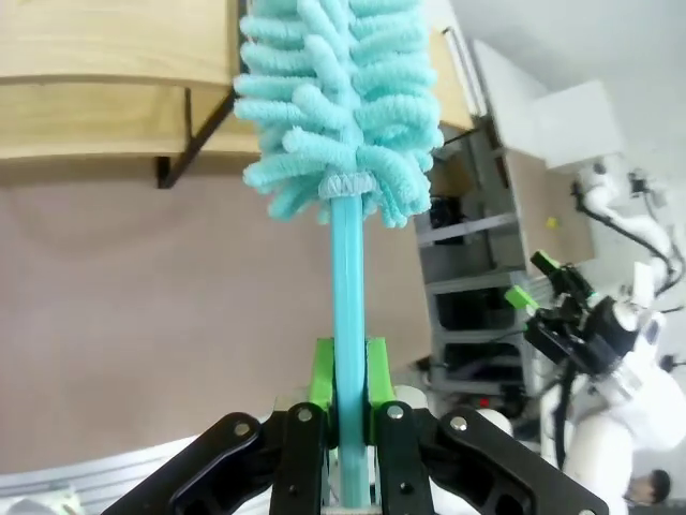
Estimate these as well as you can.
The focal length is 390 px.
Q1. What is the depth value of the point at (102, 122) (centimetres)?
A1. About 41 cm.

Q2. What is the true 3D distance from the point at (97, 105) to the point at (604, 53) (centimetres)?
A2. roughly 306 cm

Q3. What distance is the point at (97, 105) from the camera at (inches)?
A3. It's about 16 in away.

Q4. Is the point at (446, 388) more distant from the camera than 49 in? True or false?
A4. true

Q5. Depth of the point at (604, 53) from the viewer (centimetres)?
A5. 207 cm, roughly.

